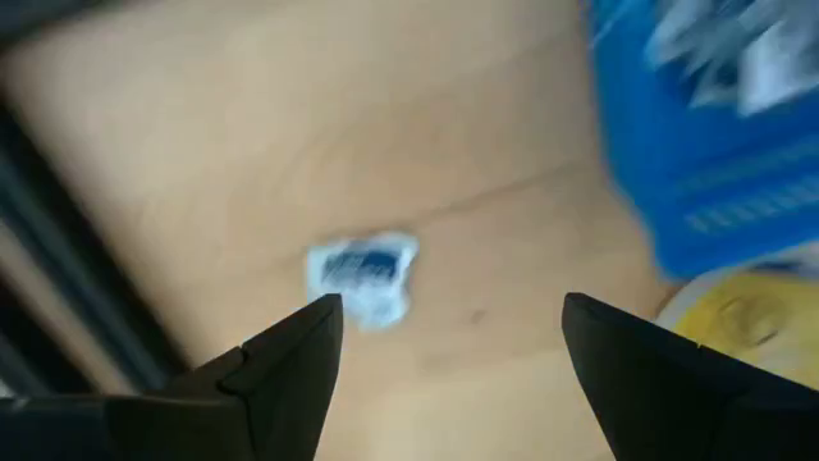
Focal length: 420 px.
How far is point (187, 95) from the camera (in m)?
0.162
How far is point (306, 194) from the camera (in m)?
0.178
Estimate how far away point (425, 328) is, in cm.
20.6
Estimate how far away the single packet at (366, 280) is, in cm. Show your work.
Actual size ~ 4.7 cm
Edges: (306, 280), (406, 280)
Size in the image = 406 - 306 = 100 px
Distance from the camera = focal length * actual size / size in the image = 420 * 4.7 / 100 = 19.7 cm
